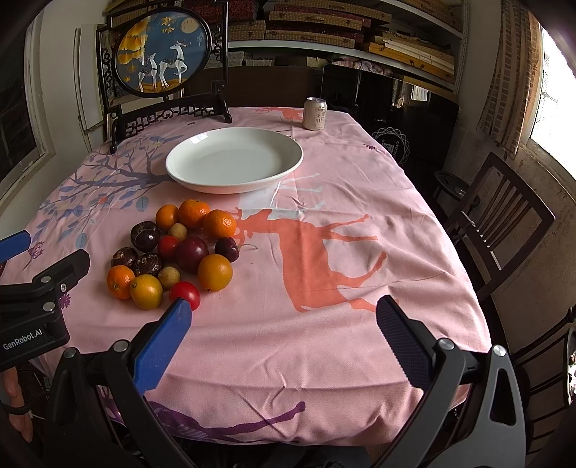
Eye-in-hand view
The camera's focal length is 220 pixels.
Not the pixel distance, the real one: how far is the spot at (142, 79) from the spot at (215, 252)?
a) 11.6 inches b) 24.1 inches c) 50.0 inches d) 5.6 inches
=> b
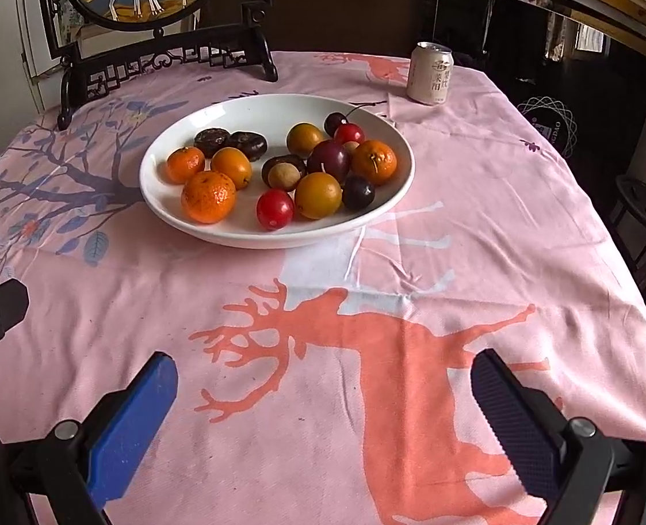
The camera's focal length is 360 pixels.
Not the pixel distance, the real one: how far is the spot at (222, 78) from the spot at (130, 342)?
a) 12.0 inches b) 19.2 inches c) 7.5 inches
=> b
